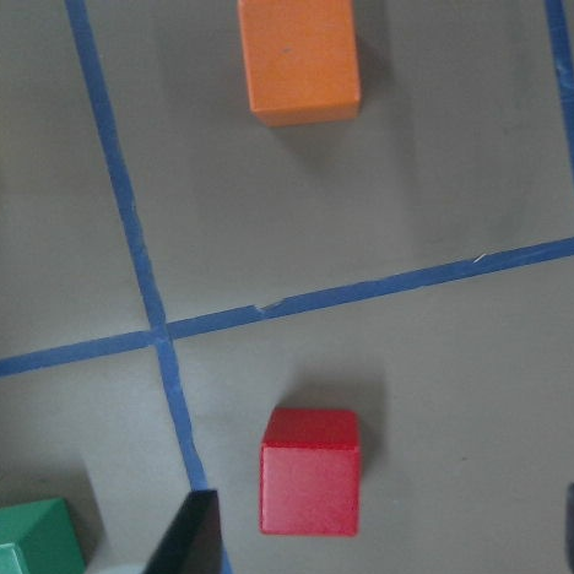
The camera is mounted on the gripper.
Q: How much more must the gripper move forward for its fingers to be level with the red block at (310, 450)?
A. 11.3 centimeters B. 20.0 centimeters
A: A
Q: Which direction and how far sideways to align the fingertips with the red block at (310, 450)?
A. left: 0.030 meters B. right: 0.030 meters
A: A
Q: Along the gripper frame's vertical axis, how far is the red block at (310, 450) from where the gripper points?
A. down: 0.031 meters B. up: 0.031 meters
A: A
